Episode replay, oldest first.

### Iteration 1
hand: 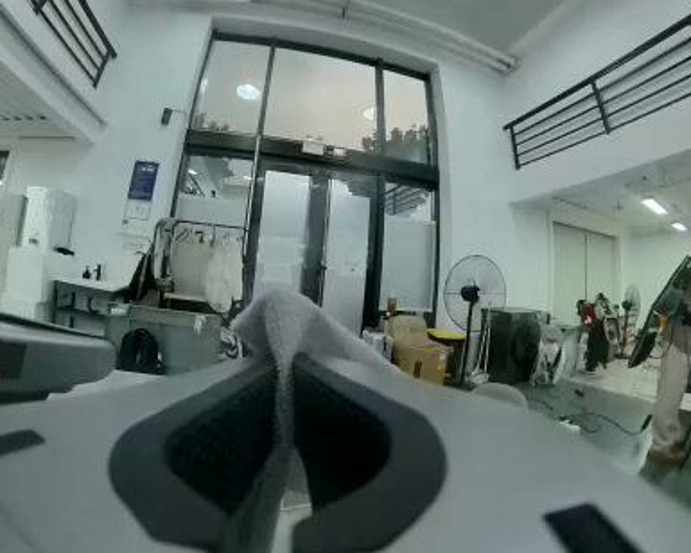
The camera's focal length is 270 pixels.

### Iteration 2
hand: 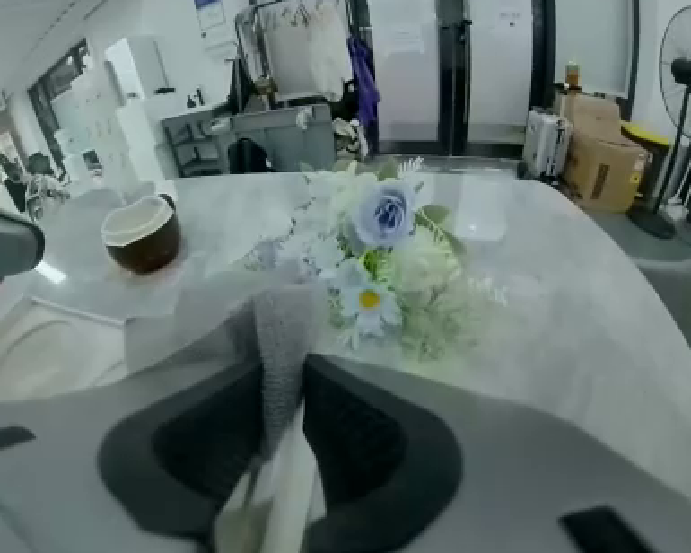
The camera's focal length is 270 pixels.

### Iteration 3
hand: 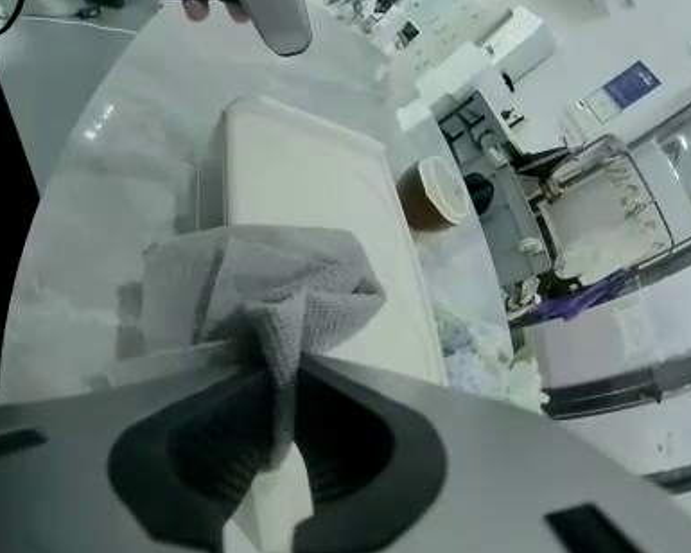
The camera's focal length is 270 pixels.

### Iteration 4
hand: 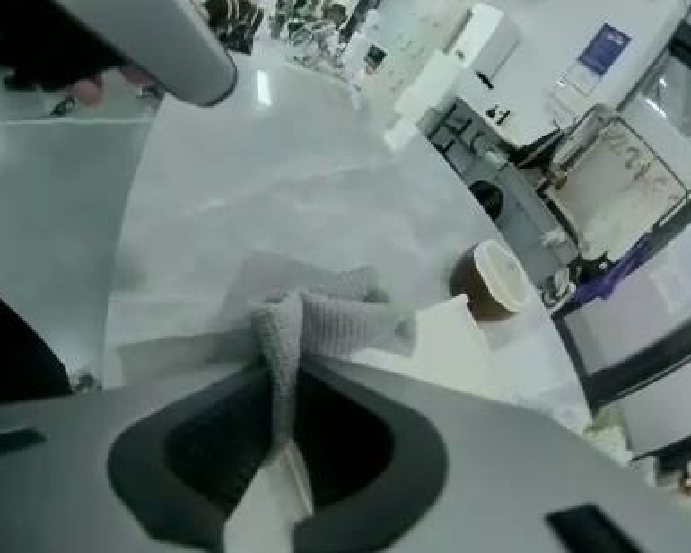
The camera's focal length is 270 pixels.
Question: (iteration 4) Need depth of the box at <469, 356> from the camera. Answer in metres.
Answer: 0.29 m

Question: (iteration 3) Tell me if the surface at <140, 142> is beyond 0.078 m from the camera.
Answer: yes

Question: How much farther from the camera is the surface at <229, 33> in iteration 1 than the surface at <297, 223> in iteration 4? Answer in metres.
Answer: 2.38 m

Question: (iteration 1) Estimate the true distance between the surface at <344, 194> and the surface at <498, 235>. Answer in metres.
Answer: 2.31 m

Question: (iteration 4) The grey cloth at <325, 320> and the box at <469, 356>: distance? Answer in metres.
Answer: 0.23 m

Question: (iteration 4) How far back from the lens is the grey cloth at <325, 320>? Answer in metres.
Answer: 0.12 m

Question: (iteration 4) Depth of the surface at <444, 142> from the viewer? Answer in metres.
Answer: 2.68 m

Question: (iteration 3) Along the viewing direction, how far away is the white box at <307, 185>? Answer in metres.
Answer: 0.16 m

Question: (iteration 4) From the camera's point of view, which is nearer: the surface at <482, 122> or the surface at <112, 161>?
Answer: the surface at <112, 161>

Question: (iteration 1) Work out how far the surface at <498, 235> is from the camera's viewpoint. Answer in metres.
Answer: 3.76 m

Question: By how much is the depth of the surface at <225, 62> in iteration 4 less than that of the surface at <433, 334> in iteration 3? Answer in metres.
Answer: 0.13 m

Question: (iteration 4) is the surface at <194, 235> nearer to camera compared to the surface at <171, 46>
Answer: no

